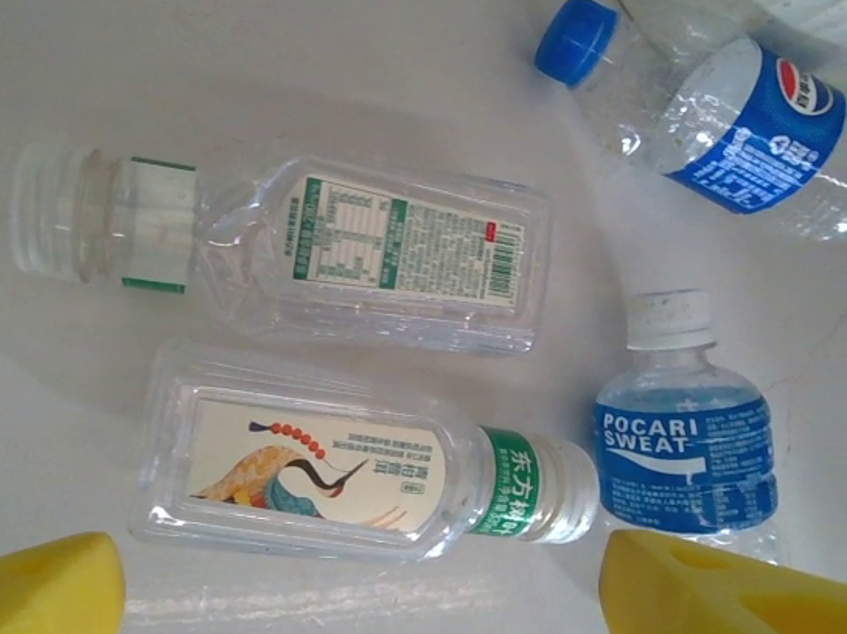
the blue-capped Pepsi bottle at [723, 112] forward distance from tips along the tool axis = 17.2 cm
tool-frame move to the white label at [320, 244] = left by 1.1 cm; up by 2.0 cm; forward by 9.8 cm
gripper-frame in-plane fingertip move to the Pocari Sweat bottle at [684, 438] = right by 11.8 cm; down by 5.6 cm
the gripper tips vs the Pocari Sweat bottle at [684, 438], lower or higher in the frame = lower
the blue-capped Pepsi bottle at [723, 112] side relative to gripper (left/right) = right
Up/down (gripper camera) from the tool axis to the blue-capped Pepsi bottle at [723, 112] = up
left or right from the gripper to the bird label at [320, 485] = left
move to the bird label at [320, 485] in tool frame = left by 1.0 cm; down by 4.1 cm; forward by 6.8 cm
